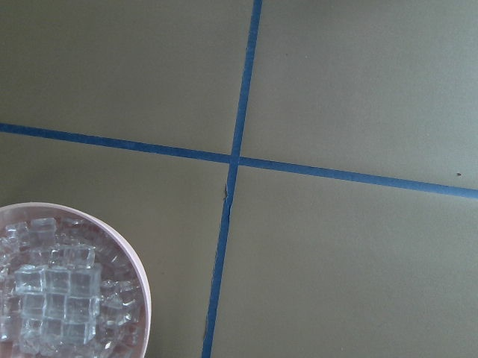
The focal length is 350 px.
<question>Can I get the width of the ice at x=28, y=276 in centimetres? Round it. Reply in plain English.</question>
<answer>Around 3 centimetres, I'd say.</answer>
